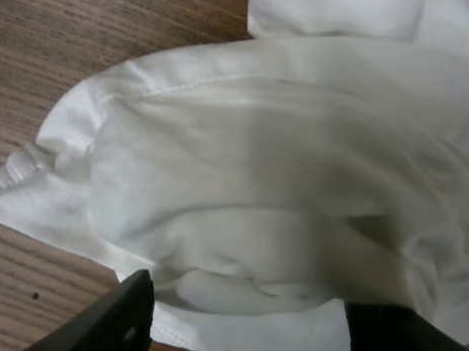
Along the gripper's pointing direction, the white cloth seen at [302, 171] lies ahead of the fingertips by 0.5 inches.
The lateral and vertical move bringing the gripper in line with the white cloth seen at [302, 171] is 0.6 inches to the right and 1.2 inches up.
